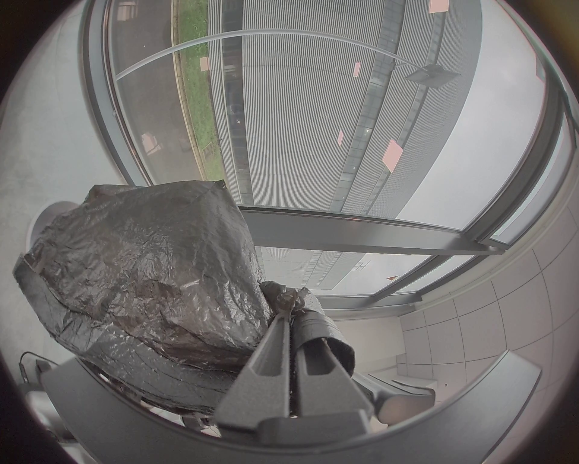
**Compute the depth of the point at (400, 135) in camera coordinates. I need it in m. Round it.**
approx. 0.41 meters

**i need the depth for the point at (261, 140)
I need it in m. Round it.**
approx. 0.46 meters

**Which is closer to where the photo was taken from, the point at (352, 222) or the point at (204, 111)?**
the point at (204, 111)

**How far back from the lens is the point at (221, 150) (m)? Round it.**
approx. 0.49 meters

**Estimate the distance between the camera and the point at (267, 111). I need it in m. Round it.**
approx. 0.38 meters

